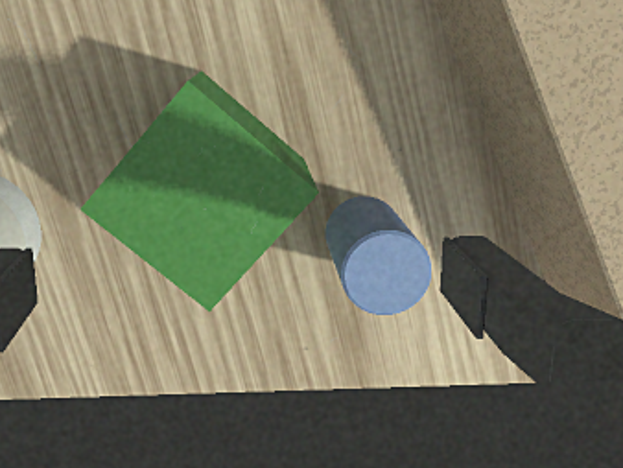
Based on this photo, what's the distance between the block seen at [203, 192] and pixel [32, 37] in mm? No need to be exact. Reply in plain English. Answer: My estimate is 85mm.
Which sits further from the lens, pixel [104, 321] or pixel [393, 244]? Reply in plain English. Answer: Pixel [104, 321] is the more distant one.
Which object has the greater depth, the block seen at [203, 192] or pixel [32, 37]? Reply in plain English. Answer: Pixel [32, 37].
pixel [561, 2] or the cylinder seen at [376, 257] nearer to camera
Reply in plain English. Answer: Pixel [561, 2], I think.
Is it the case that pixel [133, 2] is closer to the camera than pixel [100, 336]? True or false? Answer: True
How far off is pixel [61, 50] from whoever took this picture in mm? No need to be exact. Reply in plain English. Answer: About 186mm.
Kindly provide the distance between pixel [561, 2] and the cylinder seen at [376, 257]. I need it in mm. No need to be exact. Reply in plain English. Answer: About 81mm.
